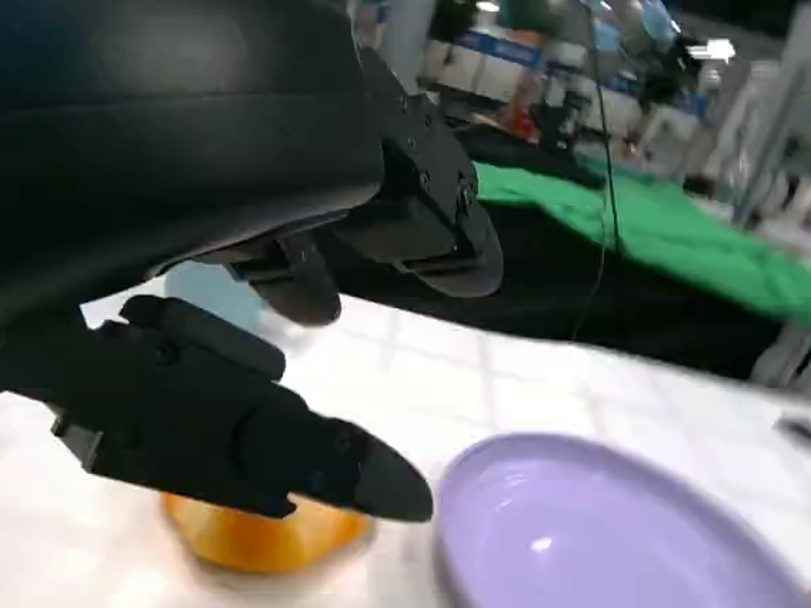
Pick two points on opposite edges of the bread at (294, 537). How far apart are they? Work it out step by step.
True size ≈ 8.7 cm
Endpoints: (174, 532), (361, 540)
Size in the image = √((361 - 174)² + (540 - 532)²) = 187 px
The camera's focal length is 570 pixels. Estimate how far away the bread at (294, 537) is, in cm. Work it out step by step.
Depth = focal length × true size / size in the image = 570 × 8.7 / 187 = 26.5 cm
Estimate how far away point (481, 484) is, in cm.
31.8
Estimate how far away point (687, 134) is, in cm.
344.0
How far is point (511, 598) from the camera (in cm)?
26.4
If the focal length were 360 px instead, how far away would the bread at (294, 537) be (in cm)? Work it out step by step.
Depth = focal length × true size / size in the image = 360 × 8.7 / 187 = 16.7 cm
